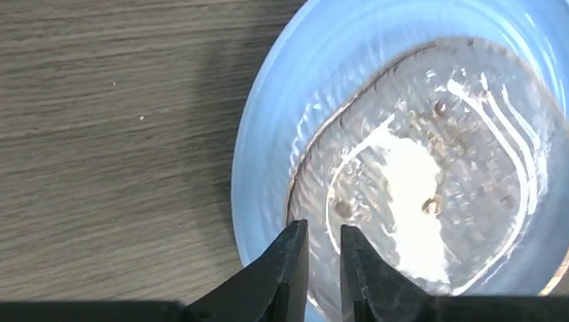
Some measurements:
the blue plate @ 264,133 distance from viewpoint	168 millimeters.
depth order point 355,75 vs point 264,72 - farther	Point 355,75.
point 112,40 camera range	168 millimeters.
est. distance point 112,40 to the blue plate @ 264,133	64 millimeters.
